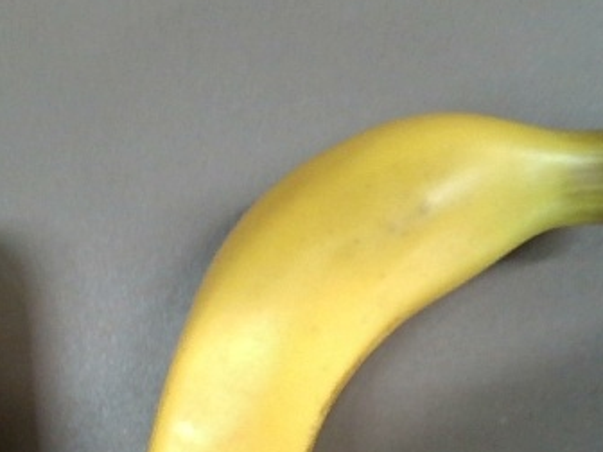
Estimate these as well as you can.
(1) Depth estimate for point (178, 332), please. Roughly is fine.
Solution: 17 cm
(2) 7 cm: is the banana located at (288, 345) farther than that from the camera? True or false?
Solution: True
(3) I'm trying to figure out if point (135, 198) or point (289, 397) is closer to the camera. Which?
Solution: Point (289, 397)
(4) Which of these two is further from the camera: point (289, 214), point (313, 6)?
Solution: Point (313, 6)
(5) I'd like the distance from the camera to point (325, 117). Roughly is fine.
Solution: 17 cm
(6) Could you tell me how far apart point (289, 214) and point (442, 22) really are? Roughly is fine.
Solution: 7 cm
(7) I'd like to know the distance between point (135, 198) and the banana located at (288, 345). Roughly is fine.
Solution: 7 cm
